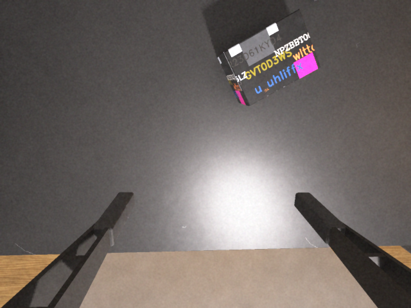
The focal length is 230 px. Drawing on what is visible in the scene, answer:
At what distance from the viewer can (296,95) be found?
258mm

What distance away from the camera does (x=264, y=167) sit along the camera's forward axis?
0.280 metres

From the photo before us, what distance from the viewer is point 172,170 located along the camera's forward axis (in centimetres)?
27.1

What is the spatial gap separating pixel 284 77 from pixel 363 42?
0.119 metres

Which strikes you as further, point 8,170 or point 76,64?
point 8,170

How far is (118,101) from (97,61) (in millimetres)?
43

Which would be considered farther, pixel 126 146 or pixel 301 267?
pixel 301 267

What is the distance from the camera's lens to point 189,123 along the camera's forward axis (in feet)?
0.846

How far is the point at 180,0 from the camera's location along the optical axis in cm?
22.4

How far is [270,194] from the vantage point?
0.953 feet

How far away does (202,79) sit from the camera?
246 millimetres

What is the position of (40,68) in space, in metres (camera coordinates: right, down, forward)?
(-0.163, -0.084, 0.231)

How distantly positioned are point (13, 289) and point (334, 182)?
5.619ft

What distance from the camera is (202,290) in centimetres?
57.8

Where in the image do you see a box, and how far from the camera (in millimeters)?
(270, 59), 201 millimeters

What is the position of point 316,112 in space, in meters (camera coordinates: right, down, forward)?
(0.126, -0.047, 0.265)

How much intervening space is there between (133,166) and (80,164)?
5.8 cm
